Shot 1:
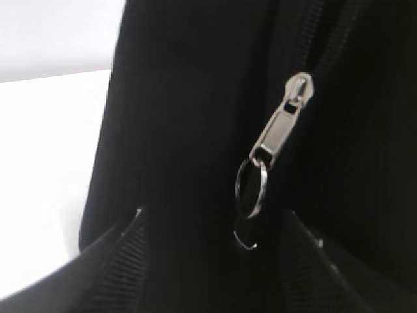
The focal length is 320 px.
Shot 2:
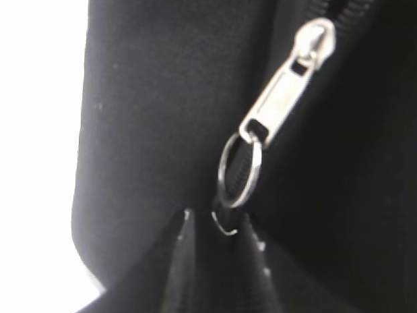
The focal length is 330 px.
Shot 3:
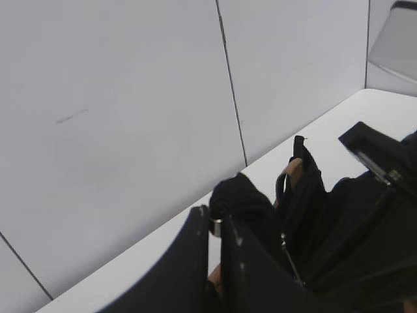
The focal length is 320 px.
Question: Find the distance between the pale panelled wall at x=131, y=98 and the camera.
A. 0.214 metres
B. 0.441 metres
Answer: B

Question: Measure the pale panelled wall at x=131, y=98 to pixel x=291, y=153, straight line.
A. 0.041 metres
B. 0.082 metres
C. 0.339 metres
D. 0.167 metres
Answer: C

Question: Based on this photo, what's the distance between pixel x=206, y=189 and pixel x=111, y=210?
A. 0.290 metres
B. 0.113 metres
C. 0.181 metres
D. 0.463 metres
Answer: C

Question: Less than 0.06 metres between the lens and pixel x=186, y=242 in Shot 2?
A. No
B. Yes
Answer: A

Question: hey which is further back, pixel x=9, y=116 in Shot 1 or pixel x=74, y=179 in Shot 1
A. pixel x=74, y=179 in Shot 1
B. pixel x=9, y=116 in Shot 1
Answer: B

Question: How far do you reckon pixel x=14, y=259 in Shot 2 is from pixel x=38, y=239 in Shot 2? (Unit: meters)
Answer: 0.012 metres

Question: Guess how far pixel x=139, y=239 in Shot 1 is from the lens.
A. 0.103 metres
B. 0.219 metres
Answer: A

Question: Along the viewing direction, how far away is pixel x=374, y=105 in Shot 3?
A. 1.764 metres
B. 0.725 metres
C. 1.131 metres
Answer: B

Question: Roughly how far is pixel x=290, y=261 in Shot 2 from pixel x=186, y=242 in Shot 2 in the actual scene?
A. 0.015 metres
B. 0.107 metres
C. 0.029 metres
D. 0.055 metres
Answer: C

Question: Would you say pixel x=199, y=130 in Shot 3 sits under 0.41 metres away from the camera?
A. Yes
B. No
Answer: B

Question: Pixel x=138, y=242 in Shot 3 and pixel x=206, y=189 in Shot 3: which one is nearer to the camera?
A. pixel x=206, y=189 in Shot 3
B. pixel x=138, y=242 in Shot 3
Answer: B

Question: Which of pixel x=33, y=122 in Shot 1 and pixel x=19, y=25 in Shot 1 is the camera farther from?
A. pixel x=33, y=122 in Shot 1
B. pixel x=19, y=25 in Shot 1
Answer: B

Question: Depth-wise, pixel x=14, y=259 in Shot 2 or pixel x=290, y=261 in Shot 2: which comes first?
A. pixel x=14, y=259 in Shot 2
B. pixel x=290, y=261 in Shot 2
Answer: B

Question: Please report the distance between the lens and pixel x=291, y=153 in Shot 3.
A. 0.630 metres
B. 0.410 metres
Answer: A

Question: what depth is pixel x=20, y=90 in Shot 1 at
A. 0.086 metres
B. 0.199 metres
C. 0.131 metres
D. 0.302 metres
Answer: D

